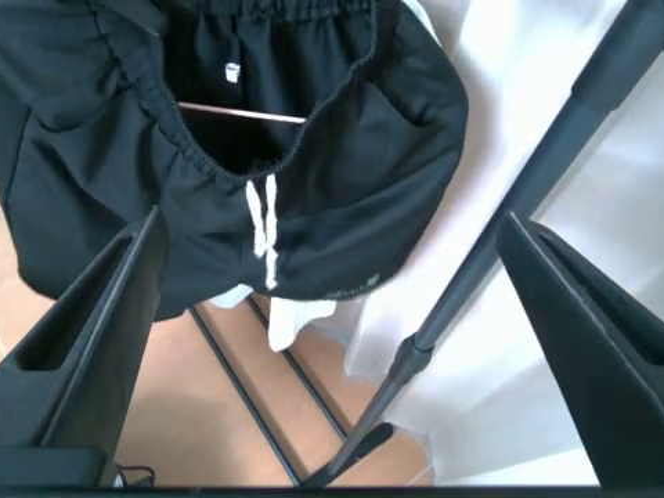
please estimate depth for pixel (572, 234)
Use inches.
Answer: Roughly 21.0 in.
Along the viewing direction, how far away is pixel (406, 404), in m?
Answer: Roughly 1.177 m.
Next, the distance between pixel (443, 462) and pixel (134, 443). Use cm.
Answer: Roughly 78.5 cm.
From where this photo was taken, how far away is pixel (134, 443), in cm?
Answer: Roughly 111.0 cm.
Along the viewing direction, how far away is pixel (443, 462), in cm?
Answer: Roughly 112.3 cm.
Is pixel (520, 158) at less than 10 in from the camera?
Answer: No.
